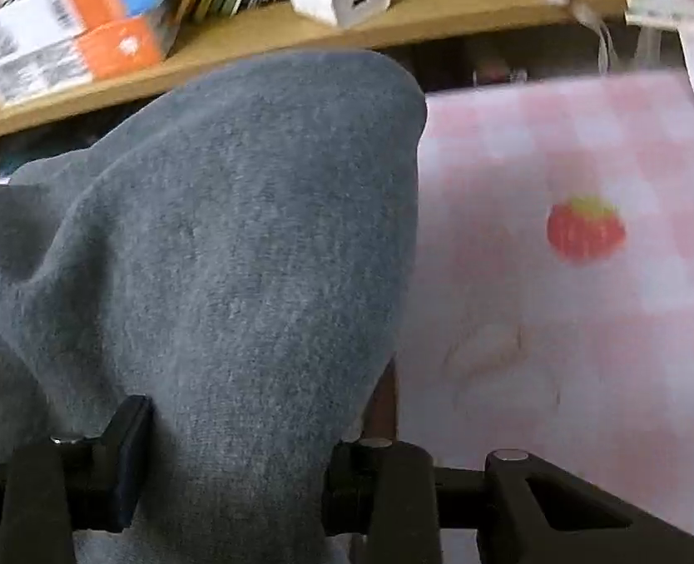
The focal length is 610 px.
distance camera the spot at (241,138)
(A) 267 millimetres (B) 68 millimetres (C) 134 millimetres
C
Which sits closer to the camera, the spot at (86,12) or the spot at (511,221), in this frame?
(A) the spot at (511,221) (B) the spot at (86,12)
A
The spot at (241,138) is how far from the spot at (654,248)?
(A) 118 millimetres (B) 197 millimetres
B
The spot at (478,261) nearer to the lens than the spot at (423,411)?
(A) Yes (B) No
B
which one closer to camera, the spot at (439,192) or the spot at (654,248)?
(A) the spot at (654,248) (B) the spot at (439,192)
A
